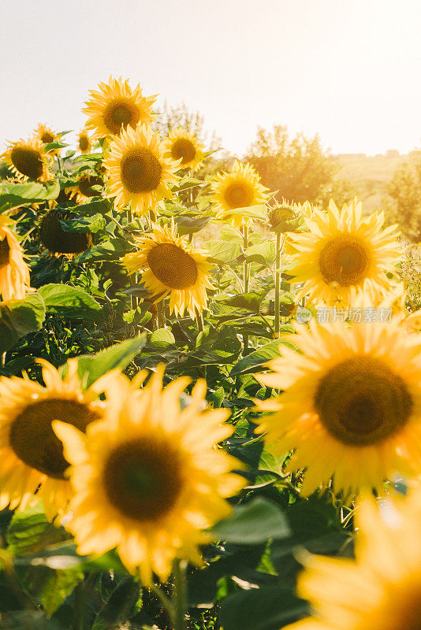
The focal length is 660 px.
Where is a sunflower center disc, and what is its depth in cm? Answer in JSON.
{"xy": [363, 401], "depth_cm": 75.8}
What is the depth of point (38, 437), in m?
0.739
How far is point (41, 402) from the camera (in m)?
0.744
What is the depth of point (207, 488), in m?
0.626
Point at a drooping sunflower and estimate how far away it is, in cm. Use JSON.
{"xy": [150, 476], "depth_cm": 64.9}
